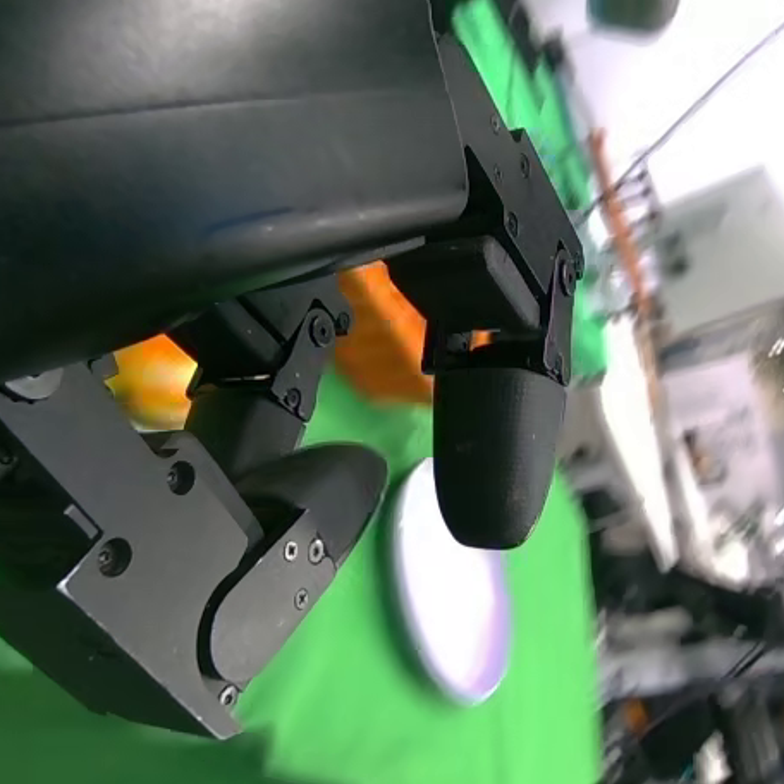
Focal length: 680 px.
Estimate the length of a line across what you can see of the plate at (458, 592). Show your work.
Physical span ≈ 18.8 cm
Opposite edges: (420, 462), (473, 704)
Span in pixels = √((473 - 420)² + (704 - 462)²) = 248 px
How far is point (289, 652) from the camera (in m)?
0.375
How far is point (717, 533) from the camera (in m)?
2.839
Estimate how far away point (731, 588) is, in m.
1.944
